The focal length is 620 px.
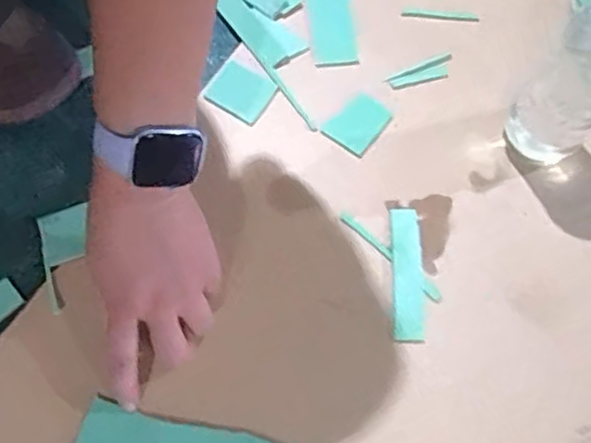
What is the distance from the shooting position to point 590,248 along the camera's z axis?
46.7cm

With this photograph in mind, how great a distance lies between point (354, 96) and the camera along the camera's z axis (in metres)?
0.513

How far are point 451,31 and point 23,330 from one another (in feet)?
1.368

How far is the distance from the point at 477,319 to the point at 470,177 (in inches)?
4.43

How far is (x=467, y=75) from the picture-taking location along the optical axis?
1.692ft

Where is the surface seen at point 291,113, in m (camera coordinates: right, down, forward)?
(-0.003, -0.088, 0.502)

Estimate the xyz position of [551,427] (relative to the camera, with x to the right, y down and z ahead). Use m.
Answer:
(0.175, 0.141, 0.422)

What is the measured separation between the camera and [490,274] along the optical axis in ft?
1.519

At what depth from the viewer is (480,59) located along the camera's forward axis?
1.709ft

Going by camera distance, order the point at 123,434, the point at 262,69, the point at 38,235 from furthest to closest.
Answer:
1. the point at 262,69
2. the point at 38,235
3. the point at 123,434

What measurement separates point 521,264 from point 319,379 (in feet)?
0.580

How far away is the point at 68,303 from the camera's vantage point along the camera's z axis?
1.448ft

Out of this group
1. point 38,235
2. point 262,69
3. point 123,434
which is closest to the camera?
point 123,434

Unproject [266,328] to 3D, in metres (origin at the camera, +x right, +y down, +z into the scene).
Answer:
(-0.021, 0.076, 0.440)

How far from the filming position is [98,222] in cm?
38.0

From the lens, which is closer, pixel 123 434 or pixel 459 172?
pixel 123 434

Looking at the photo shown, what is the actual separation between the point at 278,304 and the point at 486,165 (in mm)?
200

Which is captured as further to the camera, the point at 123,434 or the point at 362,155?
the point at 362,155

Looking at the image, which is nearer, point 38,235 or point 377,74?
point 38,235

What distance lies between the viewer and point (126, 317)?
15.17 inches

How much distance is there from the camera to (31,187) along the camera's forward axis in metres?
0.472

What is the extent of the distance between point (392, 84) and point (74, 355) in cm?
32.4

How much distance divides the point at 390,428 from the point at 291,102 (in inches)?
10.28
